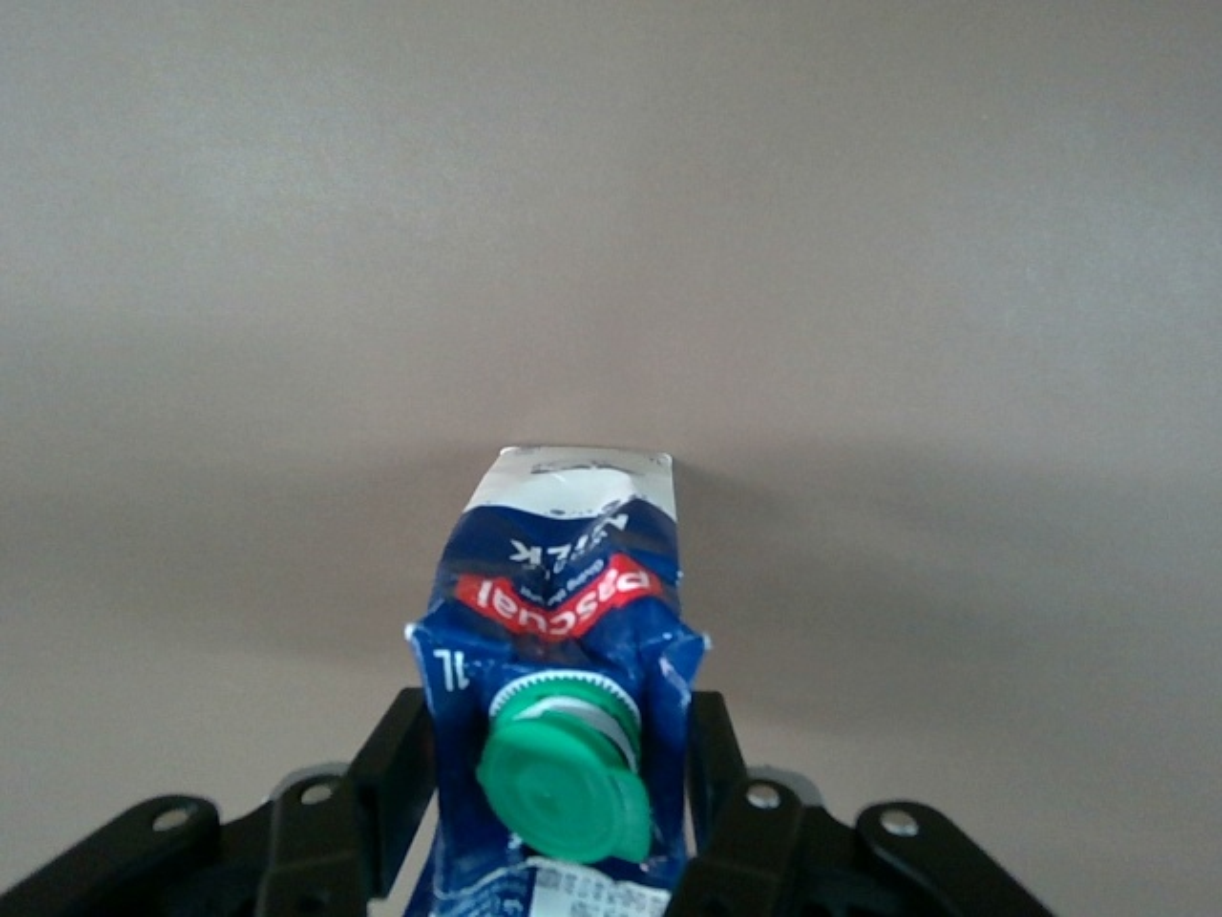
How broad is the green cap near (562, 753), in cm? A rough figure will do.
3
